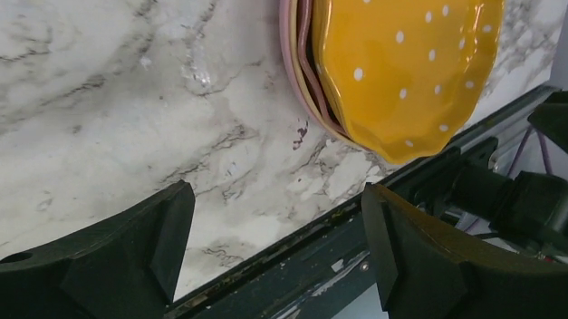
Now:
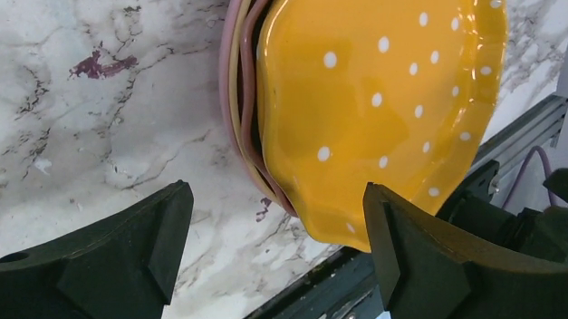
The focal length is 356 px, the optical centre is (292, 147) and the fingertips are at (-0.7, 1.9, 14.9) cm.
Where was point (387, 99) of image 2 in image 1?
[407, 38]
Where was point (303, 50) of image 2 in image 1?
out of view
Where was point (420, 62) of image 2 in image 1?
[434, 12]
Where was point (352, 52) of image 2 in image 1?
out of view
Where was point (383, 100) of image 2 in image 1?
[405, 38]
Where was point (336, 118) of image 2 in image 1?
[369, 46]
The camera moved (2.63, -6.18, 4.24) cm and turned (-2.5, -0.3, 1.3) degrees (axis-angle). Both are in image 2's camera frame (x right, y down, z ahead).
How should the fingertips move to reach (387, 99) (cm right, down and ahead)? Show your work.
Match in image 1: (407, 38)
Lens distortion: small
With the camera's turn undone = (407, 38) rotated by (2.5, 0.3, -1.3) degrees = (408, 18)
Shift in y = 18 - 99 = -81 px
Pixels from centre = 18 - 147 = -129 px
Depth = (focal length * move down - pixels from centre * move ahead) / shift = (356 * (-6.18) - (-129) * 4.24) / (-81) = (-2200.08 - (-546.96)) / (-81) = -1653.12 / (-81) = 20.4 cm
Right of the camera = (x - centre x) * depth / focal length = (387 - 292) * 20.4 / 356 = 5.4 cm
Down from the camera = (y - centre y) * depth / focal length = (99 - 147) * 20.4 / 356 = -2.8 cm
Offset = (right, down, depth) - fingertips = (5.4, -2.8, 20.4) - (-0.7, 1.9, 14.9) = (6.1, -4.7, 5.5) cm
Between the fingers? no
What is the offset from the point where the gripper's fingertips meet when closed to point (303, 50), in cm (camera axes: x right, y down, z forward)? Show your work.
Match in image 1: out of view, so can't triangulate
Estimated depth ~ 16.0 cm
Right of the camera = (x - centre x) * depth / focal length = (303 - 292) * 16.0 / 356 = 0.5 cm
Down from the camera = (y - centre y) * depth / focal length = (50 - 147) * 16.0 / 356 = -4.4 cm
Offset = (right, down, depth) - fingertips = (0.5, -4.4, 16.0) - (-0.7, 1.9, 14.9) = (1.2, -6.3, 1.1) cm
Between the fingers? no
